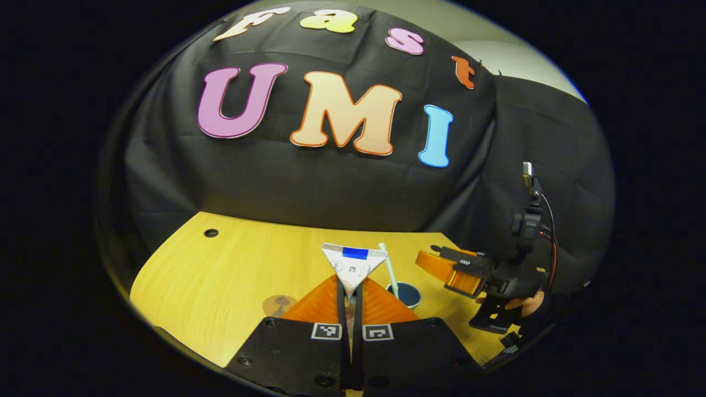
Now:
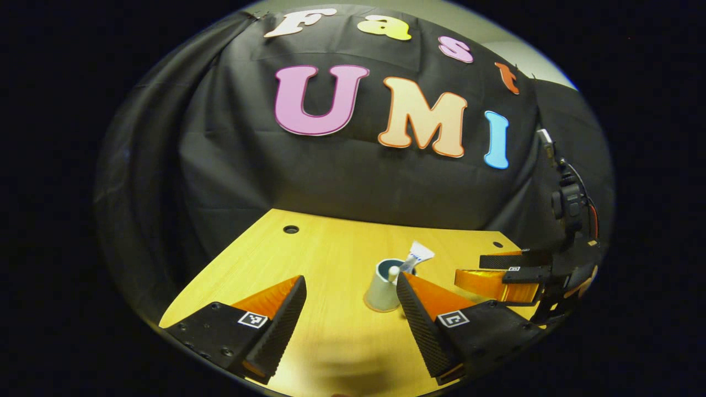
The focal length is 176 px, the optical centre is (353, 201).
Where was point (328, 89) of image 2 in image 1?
[245, 89]
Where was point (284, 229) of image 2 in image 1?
[205, 233]
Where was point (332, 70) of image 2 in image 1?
[252, 70]
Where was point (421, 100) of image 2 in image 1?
[344, 94]
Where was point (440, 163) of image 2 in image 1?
[363, 162]
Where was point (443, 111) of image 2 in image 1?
[369, 105]
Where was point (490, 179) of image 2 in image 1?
[426, 178]
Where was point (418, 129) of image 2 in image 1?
[337, 126]
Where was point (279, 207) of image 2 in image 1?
[206, 210]
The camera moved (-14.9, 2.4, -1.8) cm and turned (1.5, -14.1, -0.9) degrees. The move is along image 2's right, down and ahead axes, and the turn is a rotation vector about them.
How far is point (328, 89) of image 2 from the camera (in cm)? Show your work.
In image 1: (245, 89)
Lens distortion: too large to triangulate
Depth by eye ≈ 48.4 cm
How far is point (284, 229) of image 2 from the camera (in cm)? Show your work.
In image 1: (205, 233)
Lens distortion: too large to triangulate
Depth by eye ≈ 55.0 cm
